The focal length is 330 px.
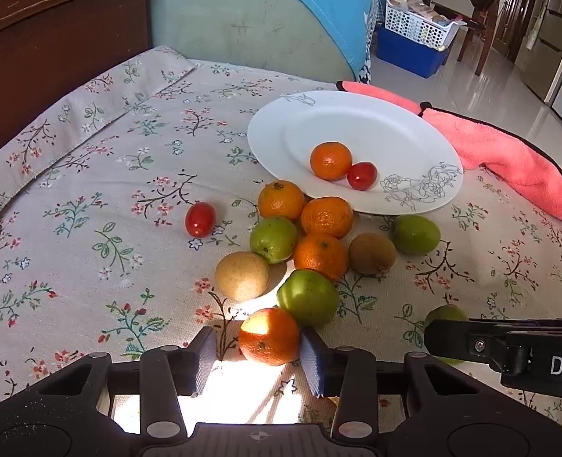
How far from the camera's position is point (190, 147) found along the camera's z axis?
284mm

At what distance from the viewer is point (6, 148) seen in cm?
21.0

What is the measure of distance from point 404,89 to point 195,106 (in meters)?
1.346

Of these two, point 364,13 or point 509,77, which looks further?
point 509,77

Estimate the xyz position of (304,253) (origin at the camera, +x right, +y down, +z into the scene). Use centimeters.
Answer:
(1.4, 1.4, 18.6)

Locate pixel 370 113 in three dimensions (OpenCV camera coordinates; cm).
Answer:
(10.3, -13.1, 34.9)

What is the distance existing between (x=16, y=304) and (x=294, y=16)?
0.447 metres

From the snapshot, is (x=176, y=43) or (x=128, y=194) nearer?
(x=128, y=194)

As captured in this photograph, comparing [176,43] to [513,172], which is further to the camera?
[176,43]

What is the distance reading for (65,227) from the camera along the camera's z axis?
0.207m

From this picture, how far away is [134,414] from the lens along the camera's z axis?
12.8 centimetres

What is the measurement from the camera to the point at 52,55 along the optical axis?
0.249m

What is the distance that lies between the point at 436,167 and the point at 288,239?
0.600 feet

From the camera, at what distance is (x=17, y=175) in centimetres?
22.0

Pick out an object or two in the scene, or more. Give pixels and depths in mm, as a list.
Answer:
- kiwi (371,253): 194 mm
- green fruit (416,233): 210 mm
- tan fruit (242,277): 174 mm
- white plate (383,128): 335 mm
- lone cherry tomato (199,218): 206 mm
- pink towel (514,159): 297 mm

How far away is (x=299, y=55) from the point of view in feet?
1.379

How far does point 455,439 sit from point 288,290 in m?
0.120

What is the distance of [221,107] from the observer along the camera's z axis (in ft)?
1.130
